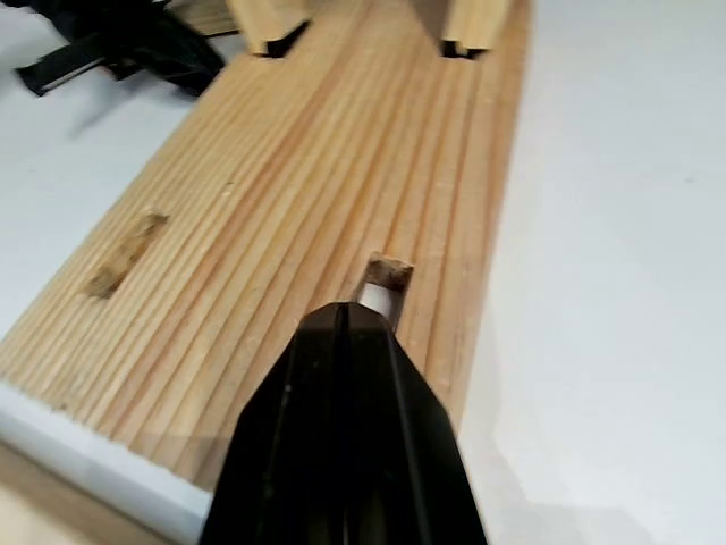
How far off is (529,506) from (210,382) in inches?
3.70

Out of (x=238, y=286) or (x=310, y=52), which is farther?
(x=310, y=52)

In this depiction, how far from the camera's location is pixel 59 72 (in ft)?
0.604

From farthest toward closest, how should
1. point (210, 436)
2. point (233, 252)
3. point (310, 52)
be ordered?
point (310, 52) > point (233, 252) > point (210, 436)

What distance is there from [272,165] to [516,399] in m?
0.121

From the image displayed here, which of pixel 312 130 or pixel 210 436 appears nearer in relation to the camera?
pixel 210 436

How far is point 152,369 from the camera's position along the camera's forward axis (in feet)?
0.337

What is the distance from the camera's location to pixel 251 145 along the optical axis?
0.146 metres

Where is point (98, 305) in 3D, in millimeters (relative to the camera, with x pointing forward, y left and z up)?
(118, 87, -4)

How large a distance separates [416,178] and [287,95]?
0.262 ft

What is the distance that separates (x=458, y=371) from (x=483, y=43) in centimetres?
14.9

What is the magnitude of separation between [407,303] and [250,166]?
0.087 meters

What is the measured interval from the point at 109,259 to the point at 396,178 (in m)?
0.110

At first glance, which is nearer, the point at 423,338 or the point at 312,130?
the point at 423,338

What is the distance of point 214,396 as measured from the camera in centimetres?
9.7

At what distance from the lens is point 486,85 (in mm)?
146

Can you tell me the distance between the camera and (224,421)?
95 millimetres

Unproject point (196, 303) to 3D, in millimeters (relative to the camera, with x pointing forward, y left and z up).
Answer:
(112, 51, -3)

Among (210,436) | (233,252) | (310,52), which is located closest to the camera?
(210,436)

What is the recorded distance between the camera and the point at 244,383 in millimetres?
100

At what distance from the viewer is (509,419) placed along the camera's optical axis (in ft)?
0.325

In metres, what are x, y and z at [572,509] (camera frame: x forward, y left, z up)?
(0.091, -0.058, -0.057)

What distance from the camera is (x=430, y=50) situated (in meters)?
0.162
